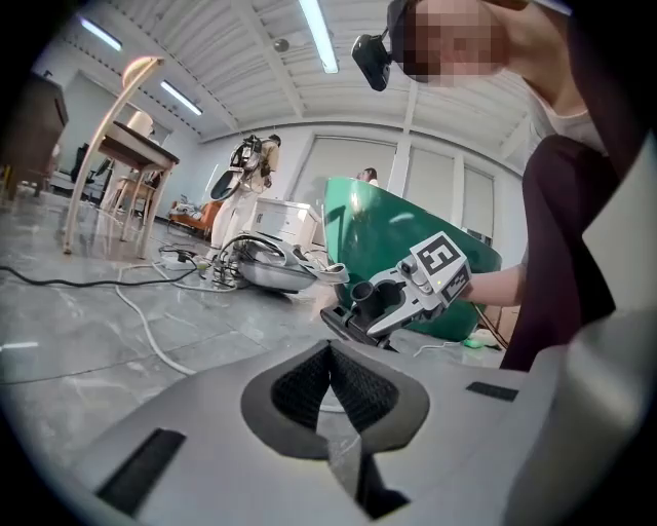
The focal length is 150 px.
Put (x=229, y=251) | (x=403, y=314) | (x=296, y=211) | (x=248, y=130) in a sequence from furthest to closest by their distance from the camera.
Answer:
1. (x=248, y=130)
2. (x=296, y=211)
3. (x=229, y=251)
4. (x=403, y=314)

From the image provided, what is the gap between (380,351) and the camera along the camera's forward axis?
0.085 m

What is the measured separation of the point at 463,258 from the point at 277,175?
120.40 inches

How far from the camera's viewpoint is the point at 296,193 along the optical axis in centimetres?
257.6

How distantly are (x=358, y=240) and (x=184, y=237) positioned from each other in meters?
1.972

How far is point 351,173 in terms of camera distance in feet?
7.871

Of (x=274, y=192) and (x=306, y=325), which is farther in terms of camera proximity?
(x=274, y=192)

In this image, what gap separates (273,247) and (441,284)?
1.749 feet

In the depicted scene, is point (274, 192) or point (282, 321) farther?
point (274, 192)

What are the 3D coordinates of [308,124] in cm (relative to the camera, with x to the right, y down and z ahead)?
(-40.2, -281.8, 249.7)

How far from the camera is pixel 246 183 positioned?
152.3 cm

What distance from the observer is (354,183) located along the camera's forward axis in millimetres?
688

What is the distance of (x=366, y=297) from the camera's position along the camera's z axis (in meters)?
0.270

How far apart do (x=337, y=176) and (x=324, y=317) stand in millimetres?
2683

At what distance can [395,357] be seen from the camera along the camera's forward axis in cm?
7.5

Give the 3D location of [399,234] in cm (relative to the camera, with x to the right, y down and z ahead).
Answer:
(31.8, -13.3, 65.1)

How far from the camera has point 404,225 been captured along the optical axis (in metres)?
0.643

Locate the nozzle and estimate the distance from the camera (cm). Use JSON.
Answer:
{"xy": [350, 322], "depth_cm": 27.6}
